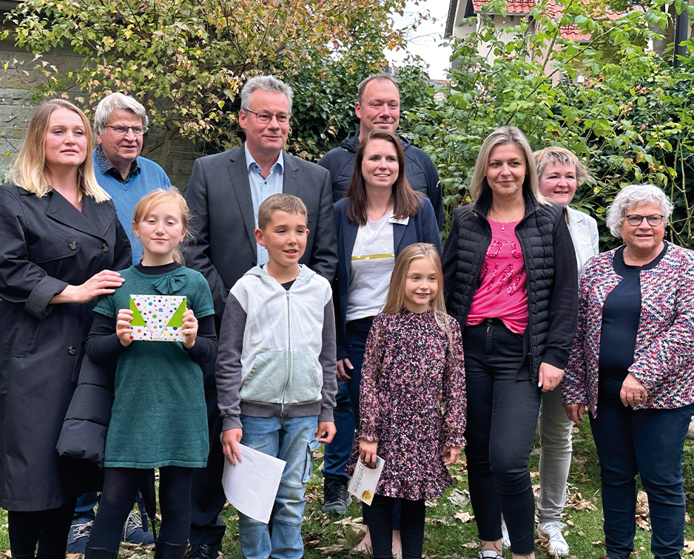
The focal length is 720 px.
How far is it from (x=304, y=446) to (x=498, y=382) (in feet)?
3.34

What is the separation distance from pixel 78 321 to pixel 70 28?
5654 mm

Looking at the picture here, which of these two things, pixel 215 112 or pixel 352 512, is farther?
pixel 215 112

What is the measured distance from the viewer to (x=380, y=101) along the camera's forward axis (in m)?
4.43

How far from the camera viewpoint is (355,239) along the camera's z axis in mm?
4005

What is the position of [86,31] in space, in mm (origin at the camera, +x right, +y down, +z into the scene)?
(-2741, -2609, 7508)

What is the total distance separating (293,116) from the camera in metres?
8.76

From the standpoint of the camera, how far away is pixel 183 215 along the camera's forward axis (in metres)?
3.23

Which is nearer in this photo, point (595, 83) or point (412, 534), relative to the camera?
point (412, 534)

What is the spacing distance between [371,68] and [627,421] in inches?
271

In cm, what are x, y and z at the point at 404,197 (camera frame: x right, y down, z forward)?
(32, -45, 400)

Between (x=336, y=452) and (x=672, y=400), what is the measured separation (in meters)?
2.12

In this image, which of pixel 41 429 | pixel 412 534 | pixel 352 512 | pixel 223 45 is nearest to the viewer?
pixel 41 429

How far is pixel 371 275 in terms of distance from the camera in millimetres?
3977

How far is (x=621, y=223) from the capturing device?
12.7ft

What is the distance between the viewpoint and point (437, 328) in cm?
361

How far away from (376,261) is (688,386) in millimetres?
1715

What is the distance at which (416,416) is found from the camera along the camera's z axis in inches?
141

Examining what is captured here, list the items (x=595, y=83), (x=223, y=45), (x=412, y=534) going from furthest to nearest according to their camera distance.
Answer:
(x=223, y=45), (x=595, y=83), (x=412, y=534)

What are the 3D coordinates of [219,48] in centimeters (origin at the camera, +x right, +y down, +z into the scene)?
(-136, -247, 766)

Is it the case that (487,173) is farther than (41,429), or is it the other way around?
(487,173)

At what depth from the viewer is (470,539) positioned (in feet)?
14.5

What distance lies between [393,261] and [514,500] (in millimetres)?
1365
